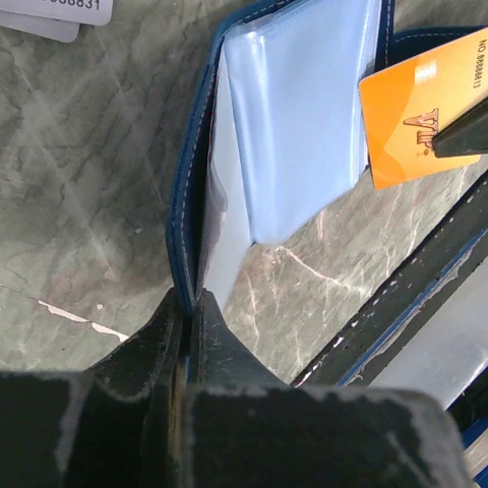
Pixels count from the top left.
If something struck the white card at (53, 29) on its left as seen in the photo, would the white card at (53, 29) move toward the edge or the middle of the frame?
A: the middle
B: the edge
A

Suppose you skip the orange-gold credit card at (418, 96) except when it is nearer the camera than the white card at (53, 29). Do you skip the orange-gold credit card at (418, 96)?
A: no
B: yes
B

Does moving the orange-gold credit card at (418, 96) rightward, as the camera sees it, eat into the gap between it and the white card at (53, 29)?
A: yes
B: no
B

